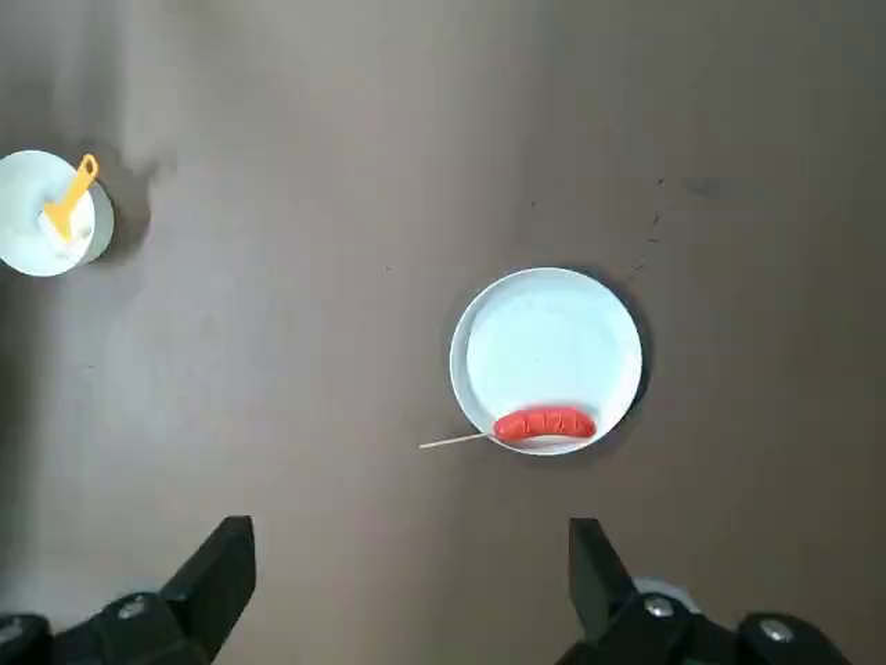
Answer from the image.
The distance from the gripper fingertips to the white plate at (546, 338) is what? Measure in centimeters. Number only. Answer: 39.2
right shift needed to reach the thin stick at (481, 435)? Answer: yes
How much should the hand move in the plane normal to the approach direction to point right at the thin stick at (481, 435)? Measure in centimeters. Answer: 4.4 right, 9.3 down
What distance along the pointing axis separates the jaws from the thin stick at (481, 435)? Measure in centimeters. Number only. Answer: 38.3
